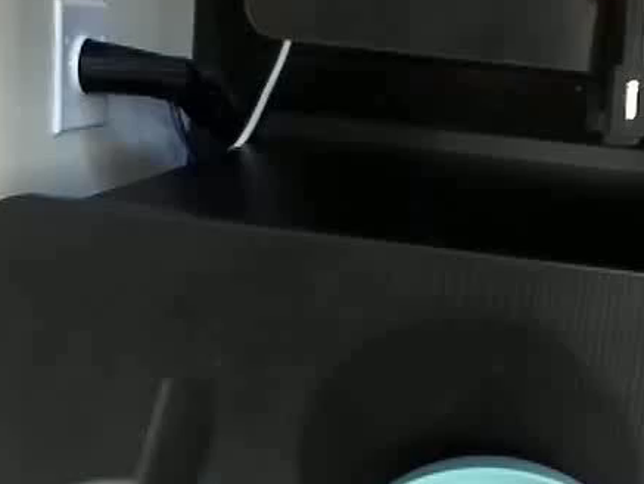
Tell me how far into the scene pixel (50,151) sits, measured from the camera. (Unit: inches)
Approx. 36.9 in.
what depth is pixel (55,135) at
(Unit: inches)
Approx. 37.1 in.
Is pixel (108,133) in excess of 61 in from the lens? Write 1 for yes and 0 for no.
0
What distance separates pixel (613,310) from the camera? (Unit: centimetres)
Approx. 52.9 cm.
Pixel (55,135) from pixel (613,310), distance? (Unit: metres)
Approx. 0.572 m.
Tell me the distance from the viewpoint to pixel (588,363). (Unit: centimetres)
Approx. 53.4 cm.
